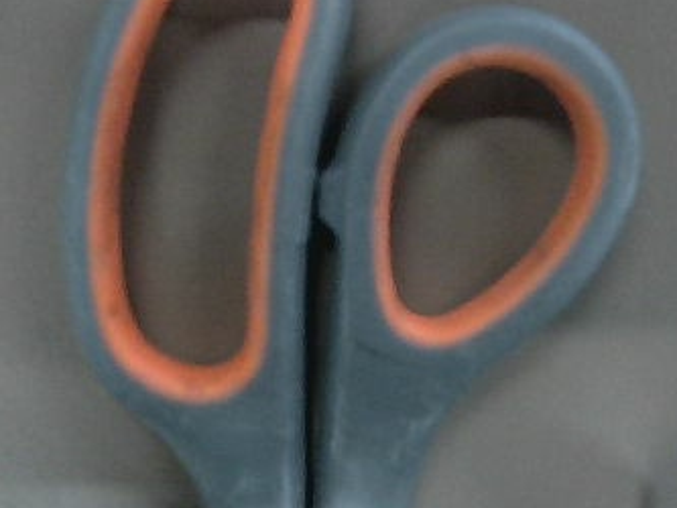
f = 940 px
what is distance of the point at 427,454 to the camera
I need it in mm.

Somewhere near 145 mm.

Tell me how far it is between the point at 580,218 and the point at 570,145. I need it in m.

~0.011 m

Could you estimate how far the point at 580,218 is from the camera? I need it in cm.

The point at 580,218 sits about 13.9 cm away.

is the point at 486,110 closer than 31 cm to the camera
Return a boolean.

True

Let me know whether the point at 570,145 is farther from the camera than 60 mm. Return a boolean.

True

